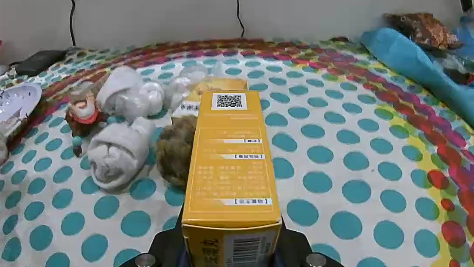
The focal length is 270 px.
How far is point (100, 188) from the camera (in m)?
0.218
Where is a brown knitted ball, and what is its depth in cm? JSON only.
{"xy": [177, 153], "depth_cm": 18.9}
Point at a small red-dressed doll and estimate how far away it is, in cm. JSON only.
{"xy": [83, 113], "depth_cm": 25.0}
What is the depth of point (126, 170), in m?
0.207
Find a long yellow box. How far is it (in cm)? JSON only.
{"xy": [233, 168], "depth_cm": 9.3}
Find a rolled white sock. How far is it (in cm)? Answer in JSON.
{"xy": [116, 157], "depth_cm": 20.6}
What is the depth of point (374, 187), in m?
0.196
